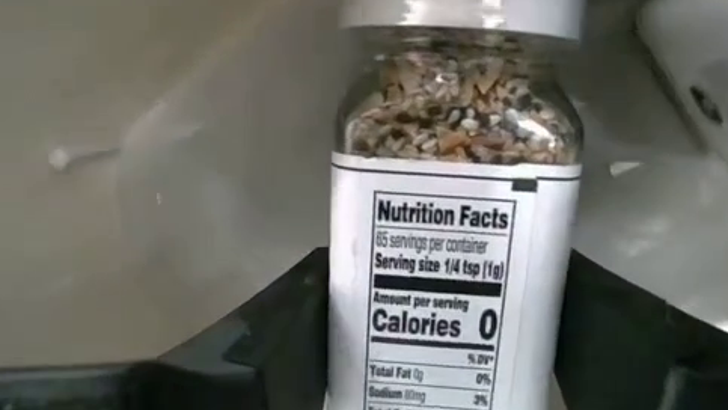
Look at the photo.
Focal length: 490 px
Q: Could you check if the spot at pixel (x=581, y=300) is closer to the camera than 40 mm? Answer yes or no.
A: no
Q: hey which is further back, the spot at pixel (x=636, y=112) or the spot at pixel (x=61, y=199)
A: Farther: the spot at pixel (x=61, y=199)
Q: Tell me the distance from the viewpoint to the spot at pixel (x=629, y=180). A rough figure will do.
A: 121 mm, roughly.
Q: Does the camera see the spot at pixel (x=272, y=80) at a greater distance than the spot at pixel (x=501, y=326)? Answer yes or no.
A: yes
Q: Estimate the camera's range to the spot at pixel (x=320, y=77). A rough figure will do.
A: Somewhere near 127 mm.
Q: Any idea how far the spot at pixel (x=272, y=80) is from the spot at pixel (x=581, y=300)? A rough figure will do.
A: 92 mm
